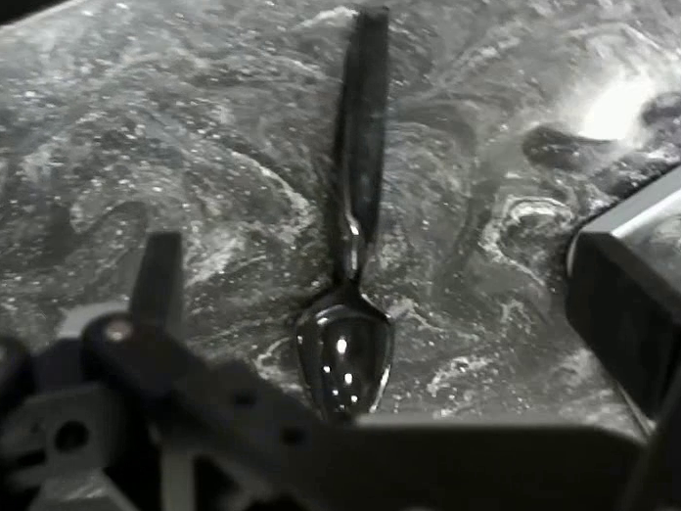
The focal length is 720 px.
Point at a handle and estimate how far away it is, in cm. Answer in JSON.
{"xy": [366, 72], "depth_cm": 35.8}
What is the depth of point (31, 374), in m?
0.108
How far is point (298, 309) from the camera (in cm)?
40.4
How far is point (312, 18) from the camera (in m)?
0.355
